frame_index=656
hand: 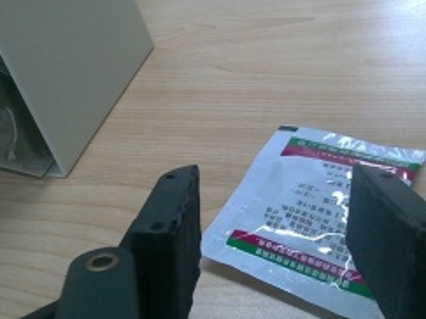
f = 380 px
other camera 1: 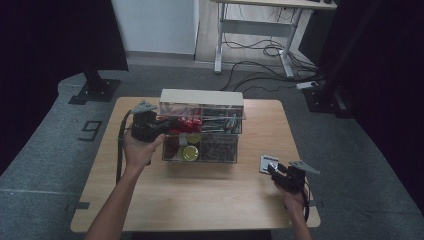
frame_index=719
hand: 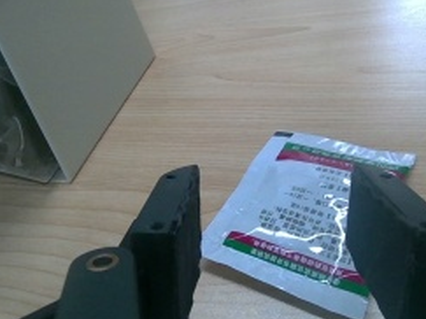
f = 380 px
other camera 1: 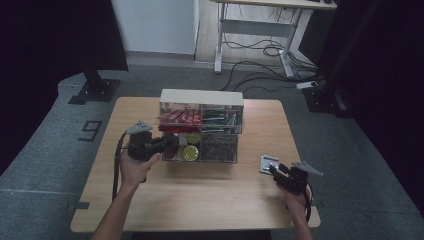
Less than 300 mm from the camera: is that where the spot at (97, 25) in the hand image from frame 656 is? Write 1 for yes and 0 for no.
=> 1
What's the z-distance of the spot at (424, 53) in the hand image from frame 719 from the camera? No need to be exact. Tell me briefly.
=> Roughly 213 mm from the viewpoint.
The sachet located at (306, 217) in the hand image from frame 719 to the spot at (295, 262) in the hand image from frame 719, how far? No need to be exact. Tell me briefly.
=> Around 19 mm, point to point.
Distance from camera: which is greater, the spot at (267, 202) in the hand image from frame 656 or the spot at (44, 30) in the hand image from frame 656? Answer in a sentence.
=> The spot at (44, 30) in the hand image from frame 656 is further.
